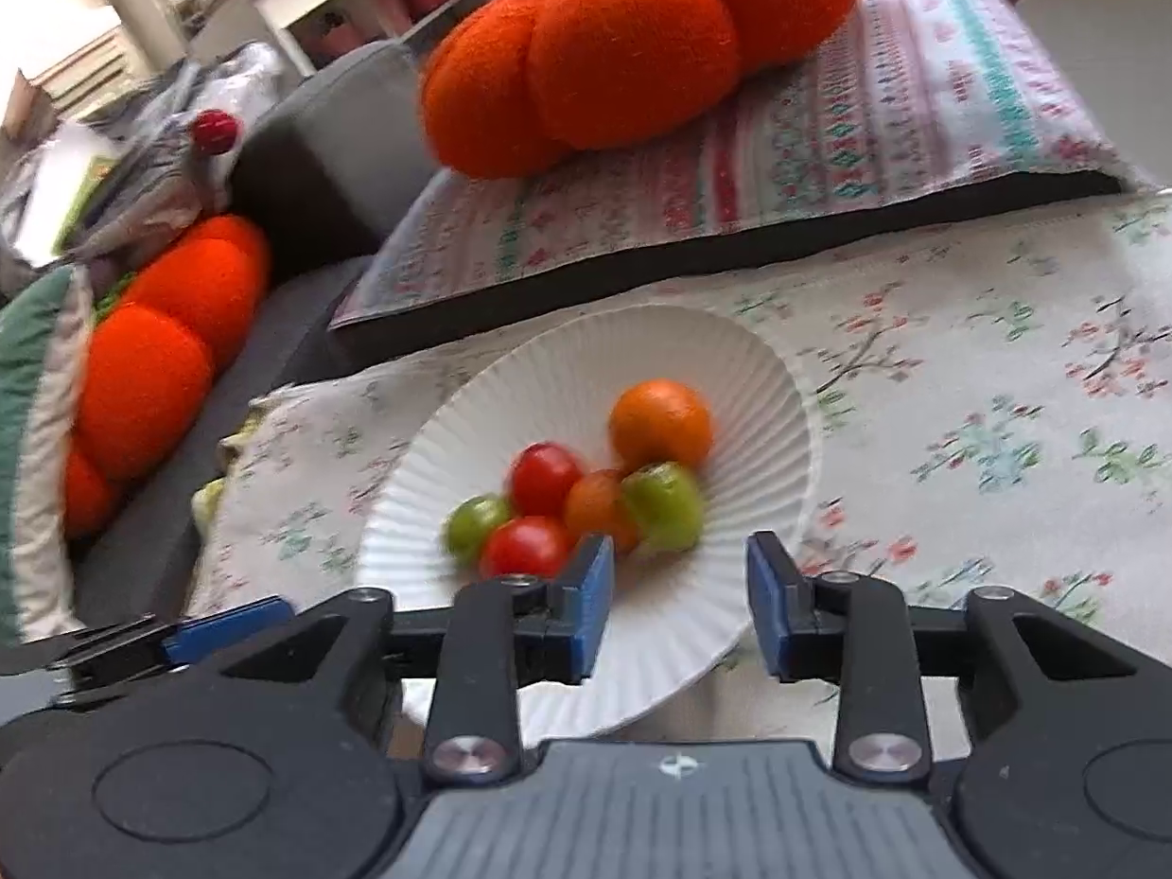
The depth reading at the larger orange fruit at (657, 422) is 11 in.
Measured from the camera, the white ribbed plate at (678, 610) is 10 in away.
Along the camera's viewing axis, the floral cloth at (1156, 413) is 9 in out.
